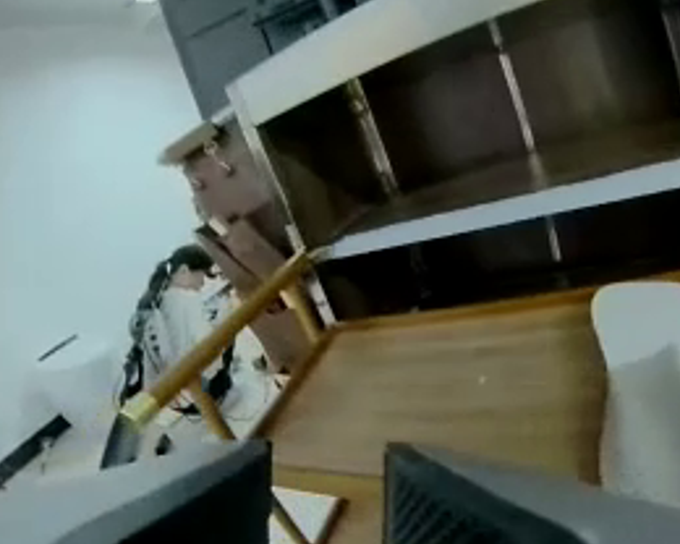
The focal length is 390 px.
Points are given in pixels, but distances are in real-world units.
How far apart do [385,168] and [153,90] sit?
330.1 cm

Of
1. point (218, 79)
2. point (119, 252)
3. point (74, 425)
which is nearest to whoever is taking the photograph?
point (218, 79)

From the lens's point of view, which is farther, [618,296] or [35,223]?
[35,223]

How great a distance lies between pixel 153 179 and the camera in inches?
124.99

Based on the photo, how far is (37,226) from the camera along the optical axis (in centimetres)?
226.9

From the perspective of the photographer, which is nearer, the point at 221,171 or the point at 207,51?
the point at 221,171

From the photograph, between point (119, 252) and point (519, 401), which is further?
point (119, 252)

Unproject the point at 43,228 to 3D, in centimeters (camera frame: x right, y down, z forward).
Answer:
(-201.9, -27.1, 229.5)

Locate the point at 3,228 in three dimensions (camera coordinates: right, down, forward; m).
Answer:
(-2.158, -0.249, 2.065)

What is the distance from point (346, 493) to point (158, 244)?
319.4cm

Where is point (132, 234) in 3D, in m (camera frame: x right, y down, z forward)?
(-1.660, -0.289, 2.920)

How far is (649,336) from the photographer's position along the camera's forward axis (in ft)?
1.019

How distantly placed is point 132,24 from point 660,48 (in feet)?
13.665

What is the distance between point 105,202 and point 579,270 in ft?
10.124

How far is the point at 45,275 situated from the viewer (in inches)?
89.36

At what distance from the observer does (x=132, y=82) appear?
3088 mm

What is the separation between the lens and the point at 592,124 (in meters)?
0.729

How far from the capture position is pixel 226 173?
699 millimetres

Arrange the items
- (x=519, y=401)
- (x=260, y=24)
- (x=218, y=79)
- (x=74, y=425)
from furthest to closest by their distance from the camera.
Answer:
(x=74, y=425)
(x=218, y=79)
(x=260, y=24)
(x=519, y=401)

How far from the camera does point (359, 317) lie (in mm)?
786

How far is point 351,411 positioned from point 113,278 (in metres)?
2.849

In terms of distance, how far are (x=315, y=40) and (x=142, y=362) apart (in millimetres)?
1609

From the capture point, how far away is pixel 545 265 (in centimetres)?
91.9
